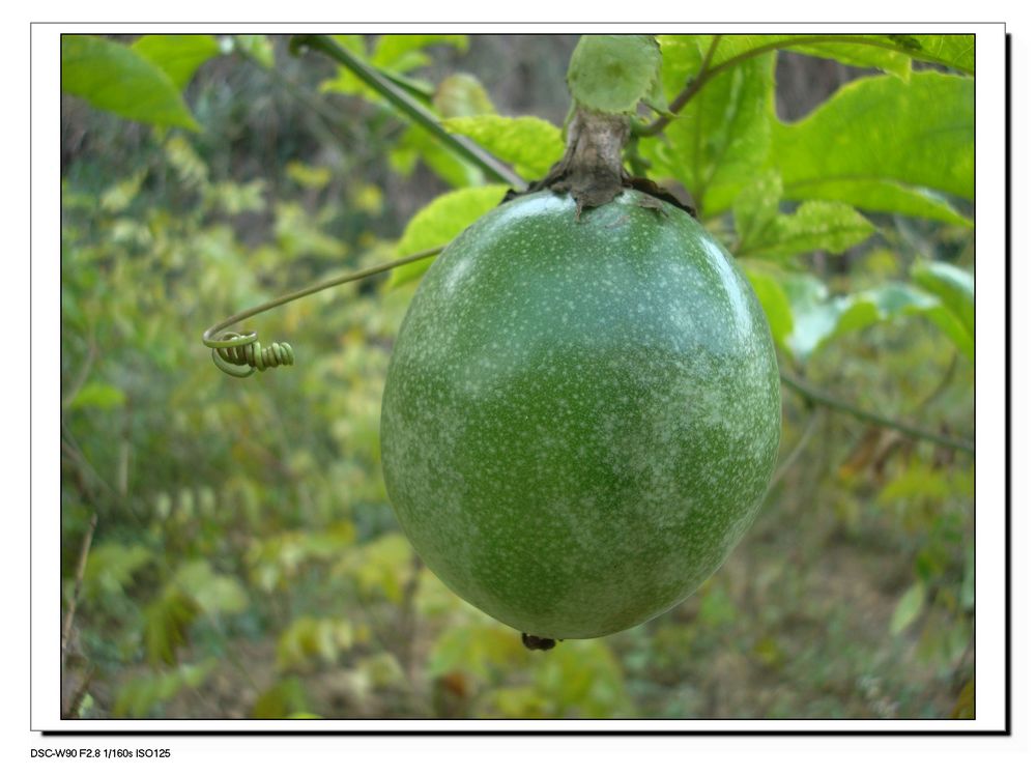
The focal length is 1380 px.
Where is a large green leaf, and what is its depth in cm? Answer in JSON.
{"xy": [884, 145], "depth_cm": 25.3}
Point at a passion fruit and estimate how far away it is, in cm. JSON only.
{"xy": [580, 411], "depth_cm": 18.1}
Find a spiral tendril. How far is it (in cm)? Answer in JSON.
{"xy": [280, 353], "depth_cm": 20.1}
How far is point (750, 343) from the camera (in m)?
0.194
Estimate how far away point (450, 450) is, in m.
0.187
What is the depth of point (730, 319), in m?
0.191
